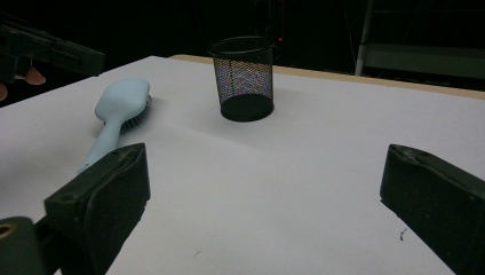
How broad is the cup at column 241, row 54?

7.5 cm

